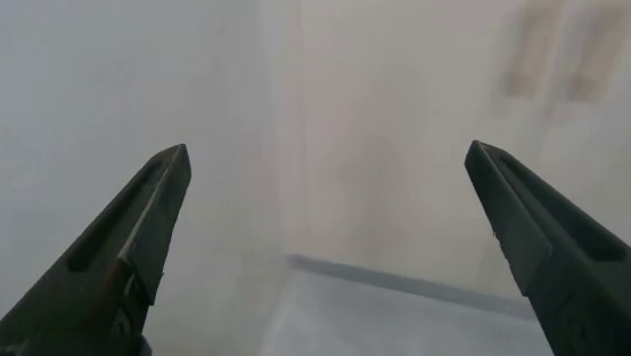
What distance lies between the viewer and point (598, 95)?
55.2cm

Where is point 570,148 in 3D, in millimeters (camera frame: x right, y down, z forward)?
(402, -46, 603)

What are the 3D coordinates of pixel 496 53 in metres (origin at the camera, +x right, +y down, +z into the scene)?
(0.262, -0.182, 0.550)

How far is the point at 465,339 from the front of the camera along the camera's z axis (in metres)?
0.861

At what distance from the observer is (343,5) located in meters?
0.559

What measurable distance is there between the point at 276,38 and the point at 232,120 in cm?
16.2

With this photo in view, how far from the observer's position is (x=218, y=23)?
1.653 feet

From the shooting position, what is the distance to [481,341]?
0.856 meters

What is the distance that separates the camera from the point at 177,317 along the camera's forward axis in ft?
1.672

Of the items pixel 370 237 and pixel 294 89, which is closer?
pixel 294 89

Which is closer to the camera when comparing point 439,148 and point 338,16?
point 338,16

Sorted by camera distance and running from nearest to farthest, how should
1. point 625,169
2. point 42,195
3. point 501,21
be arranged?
1. point 42,195
2. point 501,21
3. point 625,169

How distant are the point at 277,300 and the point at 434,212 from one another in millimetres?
415

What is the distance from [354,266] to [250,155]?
0.374m

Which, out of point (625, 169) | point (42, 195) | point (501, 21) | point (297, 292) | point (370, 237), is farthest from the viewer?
point (297, 292)

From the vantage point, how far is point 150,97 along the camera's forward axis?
0.413m

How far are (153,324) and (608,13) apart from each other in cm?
71.4

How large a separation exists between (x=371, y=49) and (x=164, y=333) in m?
0.508

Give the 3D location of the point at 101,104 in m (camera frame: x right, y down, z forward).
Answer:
(-0.212, -0.073, 0.358)

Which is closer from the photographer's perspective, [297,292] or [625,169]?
[625,169]

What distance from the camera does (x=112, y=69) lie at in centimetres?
36.5

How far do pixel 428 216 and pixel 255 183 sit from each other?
0.337 m

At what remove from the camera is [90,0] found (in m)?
0.334
